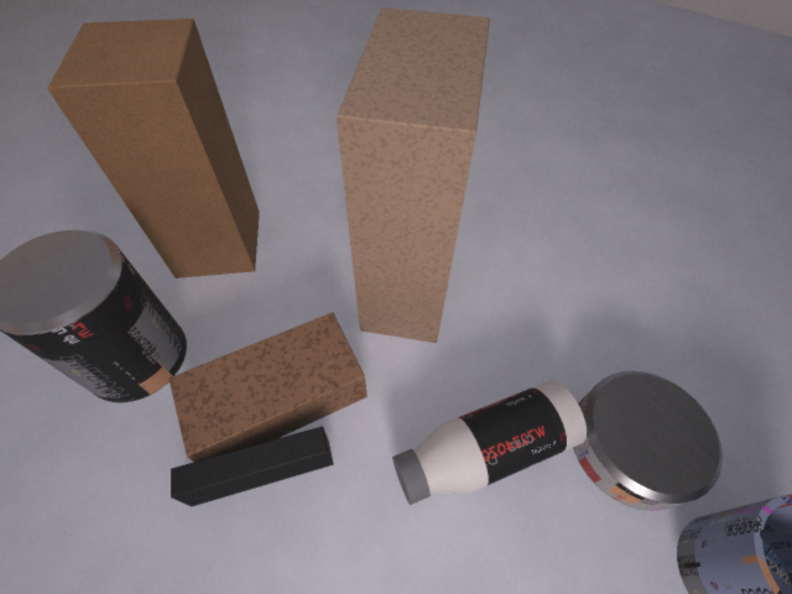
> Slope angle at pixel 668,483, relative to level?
~0 degrees.
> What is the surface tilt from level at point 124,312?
~90 degrees.
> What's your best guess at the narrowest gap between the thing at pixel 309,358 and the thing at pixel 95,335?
~2.0 centimeters.
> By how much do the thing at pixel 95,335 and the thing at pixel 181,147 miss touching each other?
~4.0 centimeters.
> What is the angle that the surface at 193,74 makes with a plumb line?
~0 degrees.
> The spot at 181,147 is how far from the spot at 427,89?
~16.7 centimeters.
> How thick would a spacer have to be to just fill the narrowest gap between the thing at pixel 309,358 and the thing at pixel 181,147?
~9.2 centimeters.
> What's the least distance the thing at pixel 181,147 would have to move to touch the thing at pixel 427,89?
~10.4 centimeters.
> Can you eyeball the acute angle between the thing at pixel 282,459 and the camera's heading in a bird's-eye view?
~73 degrees.
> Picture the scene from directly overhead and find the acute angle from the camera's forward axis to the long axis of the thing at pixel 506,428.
~67 degrees.
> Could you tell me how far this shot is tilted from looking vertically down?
~34 degrees.
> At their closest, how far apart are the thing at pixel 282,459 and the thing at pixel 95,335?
~7.1 centimeters.
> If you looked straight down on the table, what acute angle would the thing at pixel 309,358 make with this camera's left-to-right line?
~27 degrees.
